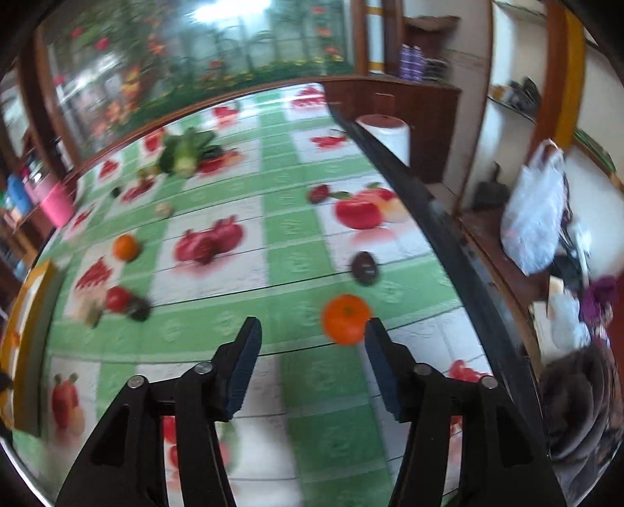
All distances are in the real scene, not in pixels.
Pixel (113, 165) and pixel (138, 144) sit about 0.108m from each other.
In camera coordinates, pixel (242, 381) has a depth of 0.081m.
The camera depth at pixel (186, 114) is 0.924m.
